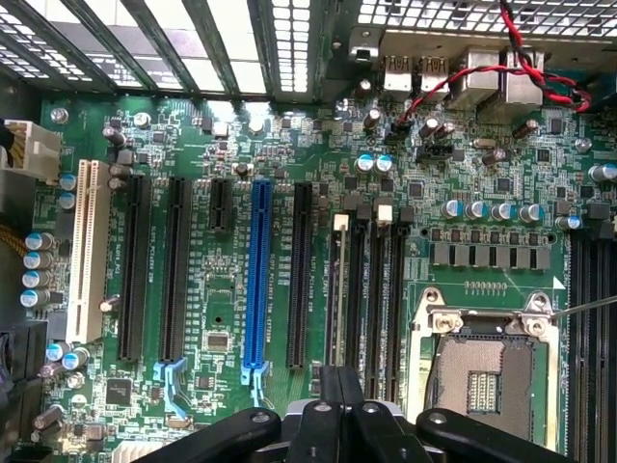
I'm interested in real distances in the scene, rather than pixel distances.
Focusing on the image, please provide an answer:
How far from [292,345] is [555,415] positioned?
139mm

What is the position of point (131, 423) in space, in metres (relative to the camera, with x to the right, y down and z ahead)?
(-0.087, 0.093, 0.186)

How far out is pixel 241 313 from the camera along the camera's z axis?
190 millimetres

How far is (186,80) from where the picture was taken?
0.178 metres

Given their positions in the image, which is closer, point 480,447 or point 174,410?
point 480,447

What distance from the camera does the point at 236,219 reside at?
19.3 cm

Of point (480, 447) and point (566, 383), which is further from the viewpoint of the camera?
point (566, 383)

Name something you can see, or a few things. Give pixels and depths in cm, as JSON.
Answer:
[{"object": "CPU socket", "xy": [487, 370], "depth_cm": 18.9}]

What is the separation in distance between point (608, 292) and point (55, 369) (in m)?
0.275

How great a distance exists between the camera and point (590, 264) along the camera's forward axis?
7.59 inches

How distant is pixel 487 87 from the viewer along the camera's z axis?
0.555 feet

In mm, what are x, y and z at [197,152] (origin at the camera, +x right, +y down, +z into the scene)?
(-56, -42, 193)

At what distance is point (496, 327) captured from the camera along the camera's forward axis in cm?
19.2

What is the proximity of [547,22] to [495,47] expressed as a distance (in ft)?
0.068

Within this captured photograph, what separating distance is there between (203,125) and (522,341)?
19.5 cm

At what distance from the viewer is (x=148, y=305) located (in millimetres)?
188

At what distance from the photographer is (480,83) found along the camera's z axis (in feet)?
0.556
